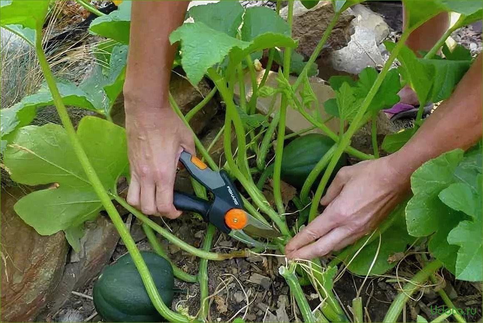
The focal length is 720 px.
Set the gripper width for the pruning shears: how wide is it?
I'd put it at 6.4 cm.

Is the round green squash near <306, 158>'s width under 4 cm?
no

Do you know how wide the large green leaf near <65, 172> is?
19.3 cm or so.

